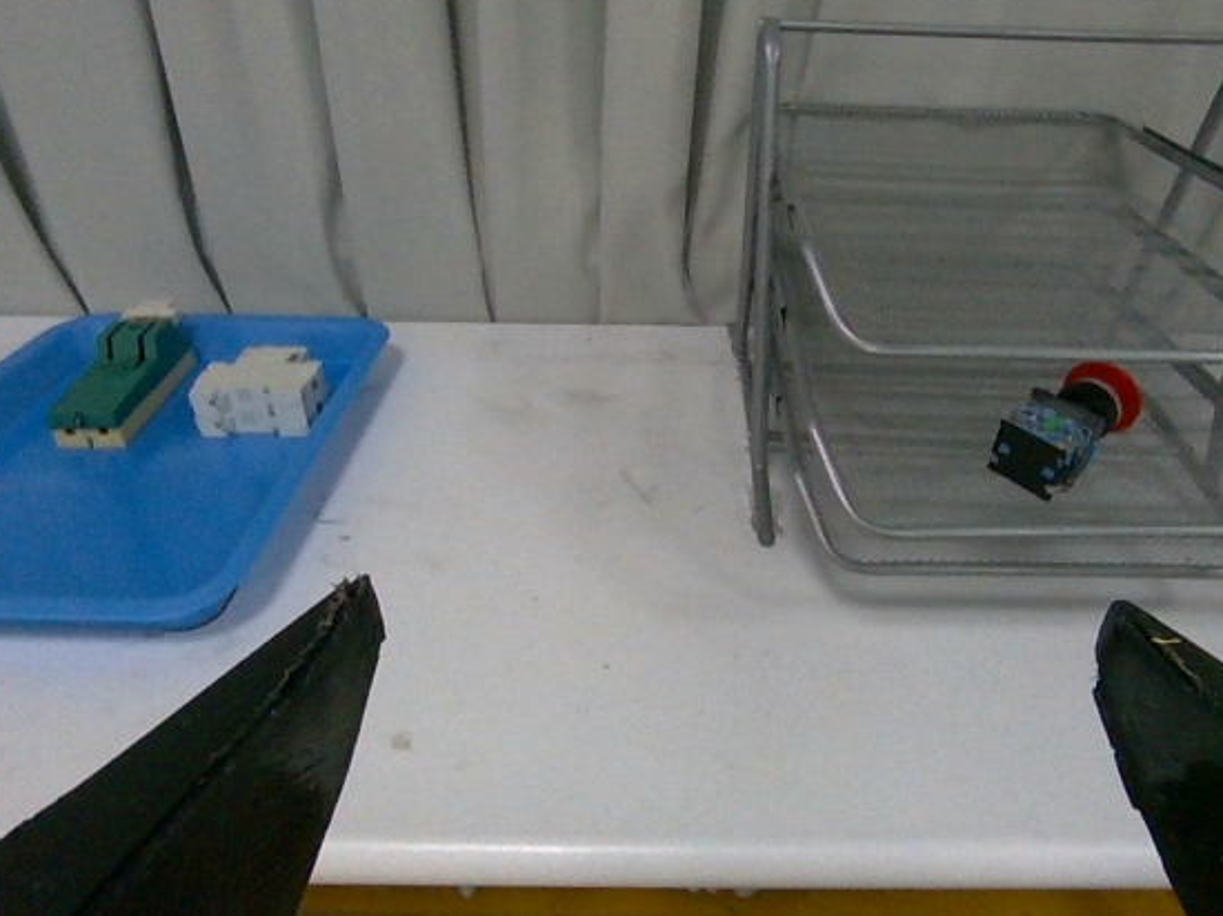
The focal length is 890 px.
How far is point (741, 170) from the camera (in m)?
0.664
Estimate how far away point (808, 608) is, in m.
0.469
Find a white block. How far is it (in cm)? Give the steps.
Location: (256, 396)
Endpoints: (190, 391), (327, 391)
Size in pixels = 327 − 190 = 137 px
Physical size ≈ 8.7 cm
Depth = focal length × physical size ÷ size in pixels = 890 × 8.7 ÷ 137 = 56.5 cm
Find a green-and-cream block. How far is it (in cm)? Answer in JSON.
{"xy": [118, 379], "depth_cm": 60.7}
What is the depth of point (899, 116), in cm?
63.6
